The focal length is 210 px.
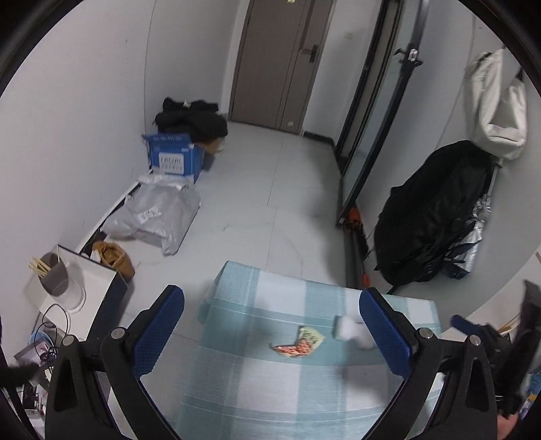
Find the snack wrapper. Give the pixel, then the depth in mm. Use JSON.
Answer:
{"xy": [299, 342], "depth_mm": 241}

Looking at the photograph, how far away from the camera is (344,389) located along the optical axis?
20.5cm

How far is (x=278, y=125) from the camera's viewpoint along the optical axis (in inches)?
81.66

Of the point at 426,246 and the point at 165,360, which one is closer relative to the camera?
the point at 426,246

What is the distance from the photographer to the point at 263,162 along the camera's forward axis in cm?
146.4

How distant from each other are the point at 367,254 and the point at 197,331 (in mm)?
801

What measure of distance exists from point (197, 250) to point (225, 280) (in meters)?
0.574

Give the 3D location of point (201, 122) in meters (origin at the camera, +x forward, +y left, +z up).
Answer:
(0.880, 0.332, 0.529)

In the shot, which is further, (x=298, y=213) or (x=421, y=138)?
(x=298, y=213)

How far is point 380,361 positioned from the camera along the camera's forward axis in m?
0.236

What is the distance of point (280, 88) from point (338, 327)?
221.0 centimetres

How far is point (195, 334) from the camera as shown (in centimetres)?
58.2

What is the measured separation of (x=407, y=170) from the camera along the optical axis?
27.00 inches

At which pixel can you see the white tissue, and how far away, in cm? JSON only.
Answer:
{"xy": [348, 329], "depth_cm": 25.1}

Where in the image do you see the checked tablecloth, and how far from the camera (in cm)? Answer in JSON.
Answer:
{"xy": [271, 389], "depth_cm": 19.9}

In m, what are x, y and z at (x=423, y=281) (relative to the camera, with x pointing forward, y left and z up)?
(0.469, -0.441, -0.145)

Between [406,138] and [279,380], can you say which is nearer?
[279,380]

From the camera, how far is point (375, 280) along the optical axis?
31.60 inches

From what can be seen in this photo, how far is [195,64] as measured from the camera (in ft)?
3.474

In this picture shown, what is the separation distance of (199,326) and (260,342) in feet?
1.501
